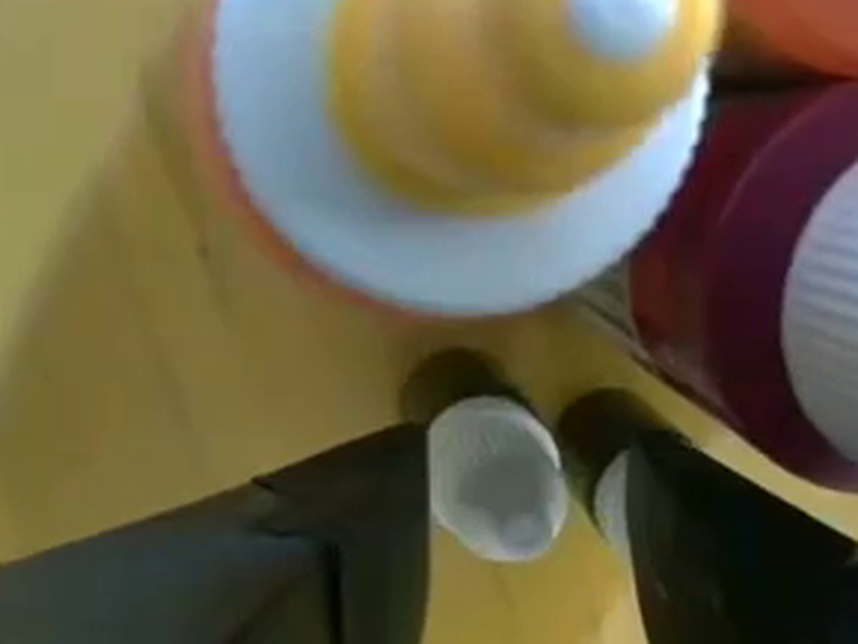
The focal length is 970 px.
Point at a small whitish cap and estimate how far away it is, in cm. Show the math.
Pixel: (497, 479)
Opposite edges: (498, 399), (498, 559)
Span in pixels = 559 - 399 = 160 px
Actual span ≈ 2.0 cm
Depth = focal length × actual span / span in pixels = 970 × 2.0 / 160 = 12.1 cm
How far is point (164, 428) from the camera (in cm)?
15.2
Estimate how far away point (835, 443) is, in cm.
7.0
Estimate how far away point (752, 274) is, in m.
0.071
